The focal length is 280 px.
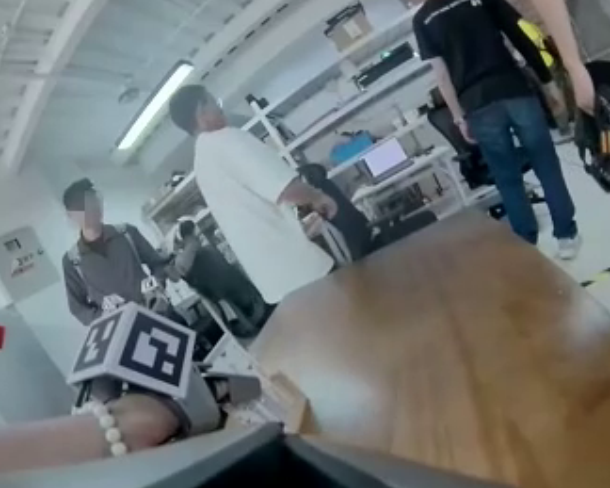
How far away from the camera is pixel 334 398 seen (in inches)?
13.58

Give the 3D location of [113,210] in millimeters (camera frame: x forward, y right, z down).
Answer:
(3013, -2278, -453)

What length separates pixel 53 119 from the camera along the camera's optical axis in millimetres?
2098

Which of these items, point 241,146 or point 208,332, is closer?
point 241,146

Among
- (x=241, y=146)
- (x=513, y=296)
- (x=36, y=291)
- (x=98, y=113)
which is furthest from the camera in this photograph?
(x=98, y=113)

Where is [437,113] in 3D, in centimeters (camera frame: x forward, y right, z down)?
(212.4, 106.1, -105.1)

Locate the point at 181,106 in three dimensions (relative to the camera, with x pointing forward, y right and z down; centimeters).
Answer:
(99.6, -46.2, -53.7)

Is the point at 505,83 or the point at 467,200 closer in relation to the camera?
the point at 505,83

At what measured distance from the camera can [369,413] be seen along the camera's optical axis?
11.43 inches

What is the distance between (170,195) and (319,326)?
3.210 metres

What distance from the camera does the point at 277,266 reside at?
995 mm

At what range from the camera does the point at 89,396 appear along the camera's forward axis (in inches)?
6.72

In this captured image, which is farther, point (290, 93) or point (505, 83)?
point (290, 93)

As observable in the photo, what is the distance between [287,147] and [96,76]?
1926 millimetres

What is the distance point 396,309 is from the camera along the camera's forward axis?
46.8cm

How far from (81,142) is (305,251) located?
335.5cm

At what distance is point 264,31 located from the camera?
2.976 metres

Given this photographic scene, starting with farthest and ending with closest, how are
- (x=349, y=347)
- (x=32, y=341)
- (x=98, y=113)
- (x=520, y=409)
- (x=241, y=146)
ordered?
1. (x=98, y=113)
2. (x=32, y=341)
3. (x=241, y=146)
4. (x=349, y=347)
5. (x=520, y=409)

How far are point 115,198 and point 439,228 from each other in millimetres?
3651

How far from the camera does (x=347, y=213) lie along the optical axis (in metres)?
1.911

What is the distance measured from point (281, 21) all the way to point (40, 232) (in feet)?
11.026

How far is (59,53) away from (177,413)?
8.030 feet

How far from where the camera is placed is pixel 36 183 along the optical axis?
7.024 feet
